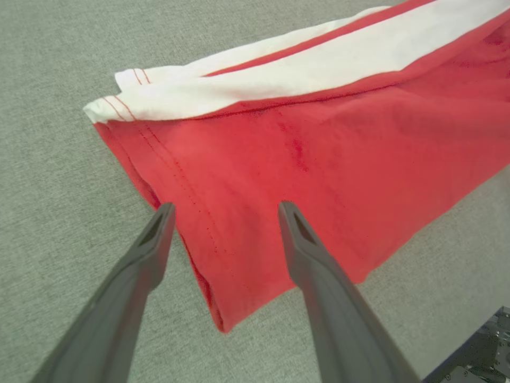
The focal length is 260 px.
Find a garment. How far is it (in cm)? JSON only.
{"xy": [359, 124], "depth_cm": 15.6}
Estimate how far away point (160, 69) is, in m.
0.158
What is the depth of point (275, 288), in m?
0.134
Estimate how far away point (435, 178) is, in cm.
16.5
